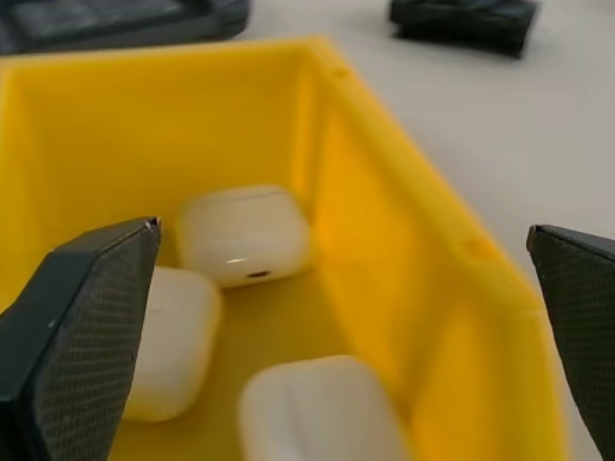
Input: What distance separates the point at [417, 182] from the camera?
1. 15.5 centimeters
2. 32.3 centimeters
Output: 1
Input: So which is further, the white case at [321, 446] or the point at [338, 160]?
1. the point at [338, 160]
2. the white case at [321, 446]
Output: 1
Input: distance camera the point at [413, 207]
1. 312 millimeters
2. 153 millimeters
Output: 2
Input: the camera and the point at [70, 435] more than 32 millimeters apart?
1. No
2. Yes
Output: 2
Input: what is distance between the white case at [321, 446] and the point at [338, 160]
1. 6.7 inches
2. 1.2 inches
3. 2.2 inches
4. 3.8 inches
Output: 4
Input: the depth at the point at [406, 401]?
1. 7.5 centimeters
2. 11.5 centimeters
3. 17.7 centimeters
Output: 3
